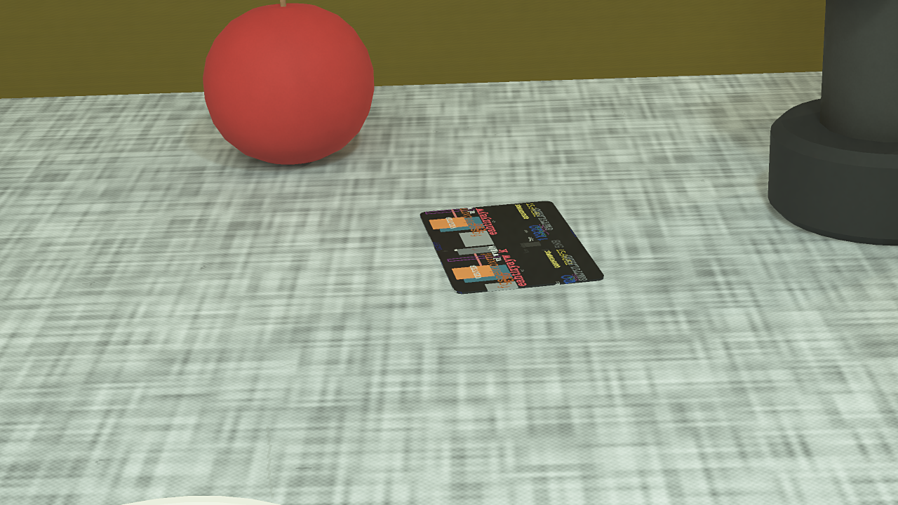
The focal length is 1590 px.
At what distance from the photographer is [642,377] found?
1.599ft

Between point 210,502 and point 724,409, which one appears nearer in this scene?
point 210,502

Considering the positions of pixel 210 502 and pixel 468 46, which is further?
pixel 468 46

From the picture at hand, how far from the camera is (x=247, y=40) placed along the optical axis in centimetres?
66.6

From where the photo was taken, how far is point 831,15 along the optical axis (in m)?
0.588

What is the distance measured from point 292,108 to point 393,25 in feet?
1.501

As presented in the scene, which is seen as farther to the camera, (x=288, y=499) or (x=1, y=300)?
(x=1, y=300)

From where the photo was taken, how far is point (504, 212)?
2.065 feet

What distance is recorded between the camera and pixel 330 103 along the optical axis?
0.667 meters

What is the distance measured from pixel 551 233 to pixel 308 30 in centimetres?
14.4

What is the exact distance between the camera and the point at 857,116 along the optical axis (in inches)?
23.09

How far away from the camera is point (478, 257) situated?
0.585 metres

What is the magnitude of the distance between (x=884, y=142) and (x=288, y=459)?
26.6cm

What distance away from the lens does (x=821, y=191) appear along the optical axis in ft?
1.919

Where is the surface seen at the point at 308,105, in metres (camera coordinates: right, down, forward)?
(-0.059, -0.061, 0.663)

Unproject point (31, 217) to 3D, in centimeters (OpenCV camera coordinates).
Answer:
(-17.0, -1.4, 64.6)

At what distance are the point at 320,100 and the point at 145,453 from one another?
0.806 feet
